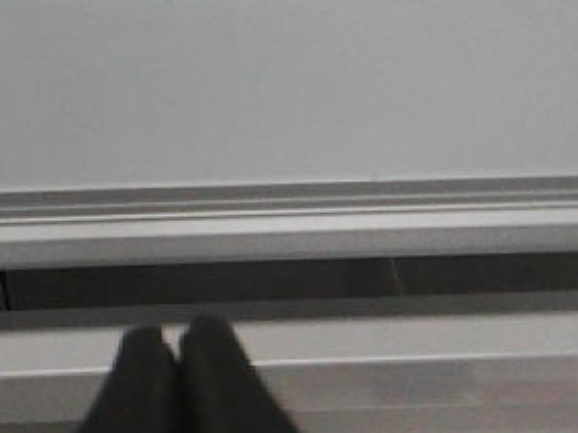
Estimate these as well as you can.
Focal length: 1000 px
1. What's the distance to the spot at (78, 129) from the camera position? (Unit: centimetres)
20.6 cm
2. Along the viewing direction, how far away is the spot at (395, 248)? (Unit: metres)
0.238 m
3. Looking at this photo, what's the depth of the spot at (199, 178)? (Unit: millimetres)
217 mm
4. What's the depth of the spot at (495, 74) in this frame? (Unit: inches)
8.2 in
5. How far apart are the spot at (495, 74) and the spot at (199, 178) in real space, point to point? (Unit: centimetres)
6.5 cm
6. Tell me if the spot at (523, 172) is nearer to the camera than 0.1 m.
no
